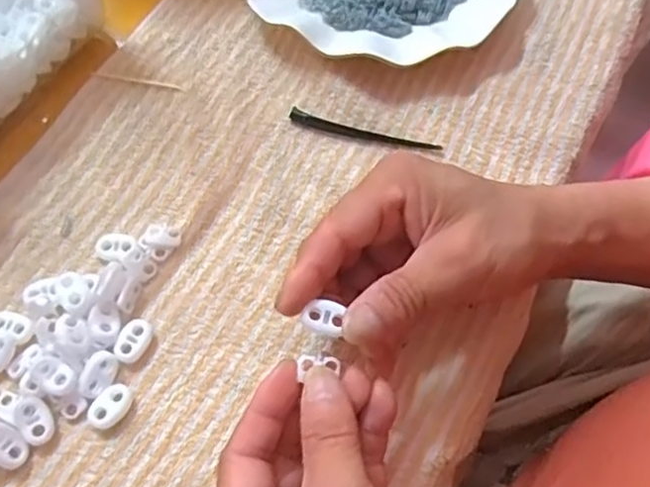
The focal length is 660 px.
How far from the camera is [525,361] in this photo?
412mm

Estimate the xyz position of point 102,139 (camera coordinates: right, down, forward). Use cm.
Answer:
(-12.8, -6.0, 37.9)

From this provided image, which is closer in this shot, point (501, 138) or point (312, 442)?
point (312, 442)

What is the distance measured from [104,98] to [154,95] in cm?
3.0

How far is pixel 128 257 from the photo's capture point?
0.34 meters

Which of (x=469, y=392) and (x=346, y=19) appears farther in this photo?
(x=346, y=19)

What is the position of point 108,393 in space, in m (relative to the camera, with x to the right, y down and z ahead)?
(-0.103, 0.071, 0.314)

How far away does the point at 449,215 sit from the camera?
0.28 m

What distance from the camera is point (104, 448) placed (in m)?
0.31

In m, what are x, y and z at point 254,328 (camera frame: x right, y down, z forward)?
(-0.036, 0.044, 0.337)

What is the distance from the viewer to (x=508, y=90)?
0.40 meters

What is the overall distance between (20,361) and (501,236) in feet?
0.77

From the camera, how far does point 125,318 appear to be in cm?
33.2

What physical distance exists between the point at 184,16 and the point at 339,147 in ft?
0.46

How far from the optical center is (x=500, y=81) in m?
0.40

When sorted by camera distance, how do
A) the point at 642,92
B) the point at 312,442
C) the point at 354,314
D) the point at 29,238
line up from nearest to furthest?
the point at 312,442
the point at 354,314
the point at 29,238
the point at 642,92

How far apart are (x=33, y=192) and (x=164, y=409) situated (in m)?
0.14

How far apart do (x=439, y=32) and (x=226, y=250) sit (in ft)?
0.64

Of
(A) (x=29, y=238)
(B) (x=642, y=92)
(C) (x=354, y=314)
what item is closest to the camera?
(C) (x=354, y=314)

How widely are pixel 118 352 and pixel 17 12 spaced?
203mm

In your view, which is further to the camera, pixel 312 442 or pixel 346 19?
pixel 346 19

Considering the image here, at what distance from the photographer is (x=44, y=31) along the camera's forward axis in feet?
1.18

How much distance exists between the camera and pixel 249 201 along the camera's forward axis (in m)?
0.36
